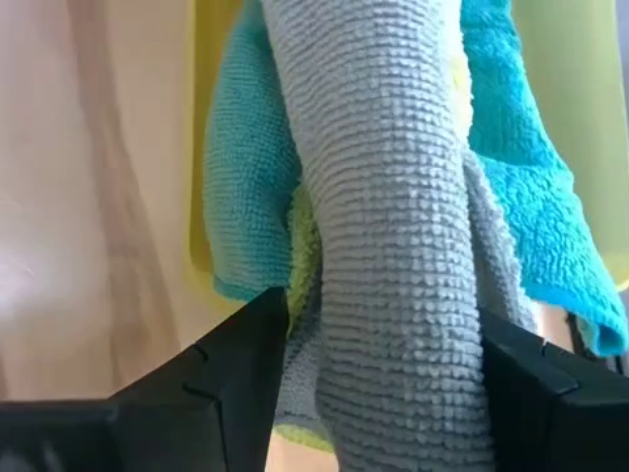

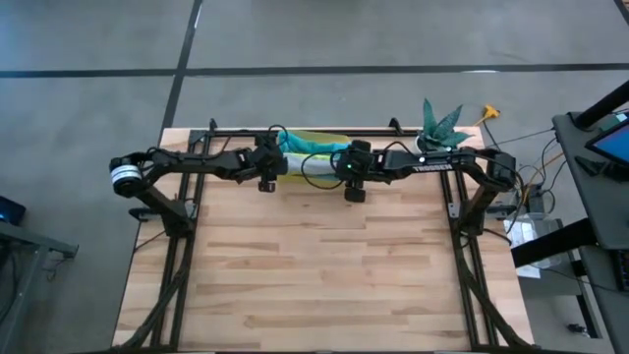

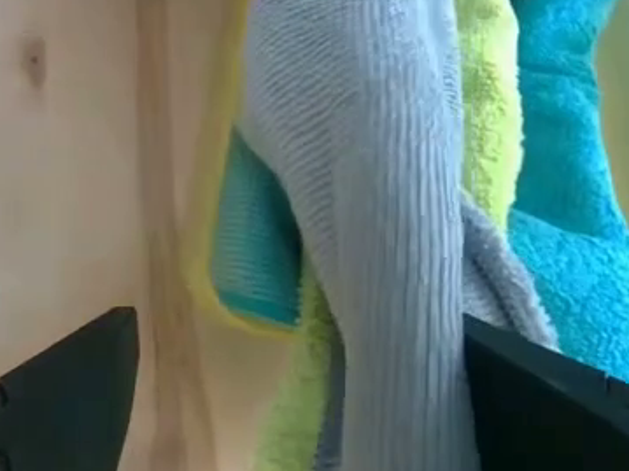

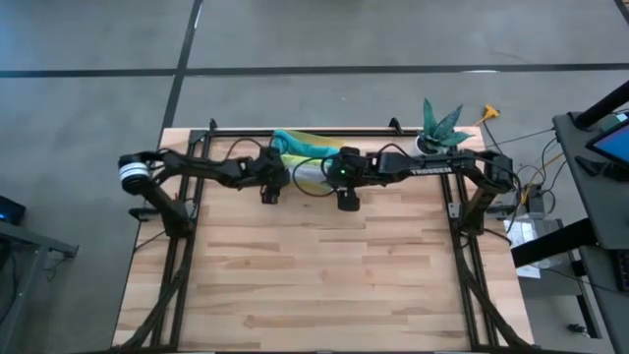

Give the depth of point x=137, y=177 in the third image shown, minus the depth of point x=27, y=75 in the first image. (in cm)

5.4 cm.

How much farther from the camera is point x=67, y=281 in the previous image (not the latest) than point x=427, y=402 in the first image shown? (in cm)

11.2 cm.

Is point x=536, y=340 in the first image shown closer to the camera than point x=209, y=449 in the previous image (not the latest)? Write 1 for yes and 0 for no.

1

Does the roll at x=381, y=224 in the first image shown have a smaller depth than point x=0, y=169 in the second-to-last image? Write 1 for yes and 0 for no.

1

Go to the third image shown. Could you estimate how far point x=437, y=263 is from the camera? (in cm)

9.1 cm.

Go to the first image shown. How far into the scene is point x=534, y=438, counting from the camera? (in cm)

6.3 cm.

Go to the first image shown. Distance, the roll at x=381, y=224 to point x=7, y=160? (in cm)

13.1 cm.

